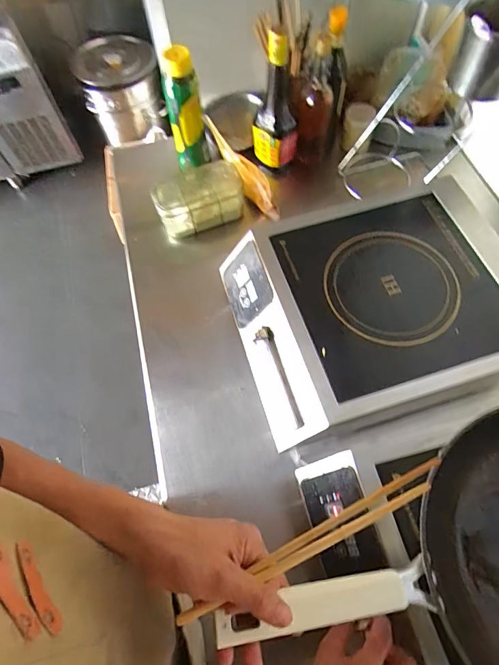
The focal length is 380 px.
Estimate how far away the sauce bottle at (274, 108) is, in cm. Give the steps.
Opposite edges: (274, 27), (274, 172)
Physical size ≈ 30.0 cm
Size in pixels = 172 - 27 = 145 px
Depth = focal length · physical size / size in pixels = 380 · 30.0 / 145 = 78.6 cm
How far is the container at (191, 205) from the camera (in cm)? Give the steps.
Opposite edges: (157, 213), (241, 184)
Physical size ≈ 18.5 cm
Size in pixels = √((241 - 157)² + (213 - 184)²) = 89 px
Depth = focal length · physical size / size in pixels = 380 · 18.5 / 89 = 79.0 cm
